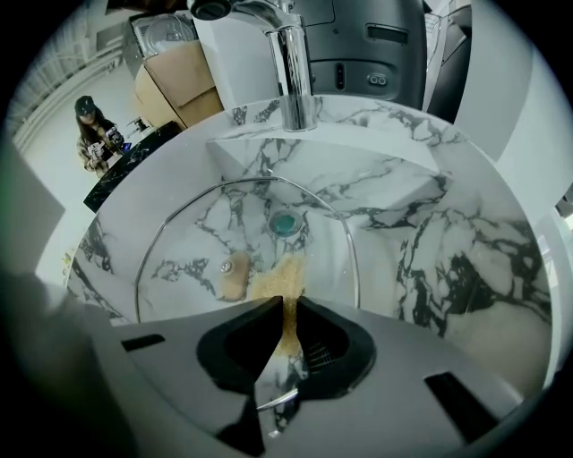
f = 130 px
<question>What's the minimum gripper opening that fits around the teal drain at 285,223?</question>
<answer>About 2.3 inches</answer>
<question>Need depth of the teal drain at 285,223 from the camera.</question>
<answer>About 9.4 inches</answer>
